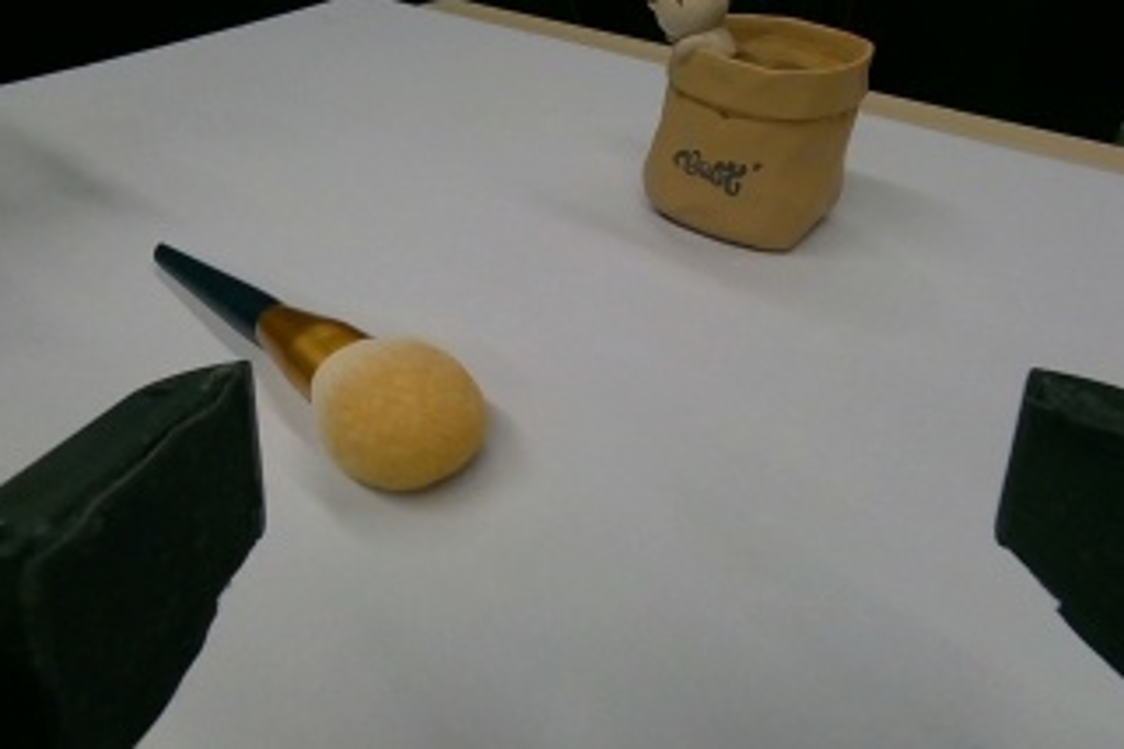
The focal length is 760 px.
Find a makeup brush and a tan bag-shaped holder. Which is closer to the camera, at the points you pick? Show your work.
Makeup brush: pixel (397, 400), depth ≈ 20.5 cm
Tan bag-shaped holder: pixel (747, 159), depth ≈ 29.6 cm
Comparison: 20.5 < 29.6
Answer: makeup brush
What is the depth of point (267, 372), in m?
0.262
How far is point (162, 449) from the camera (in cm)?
7.0
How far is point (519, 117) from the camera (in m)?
0.443
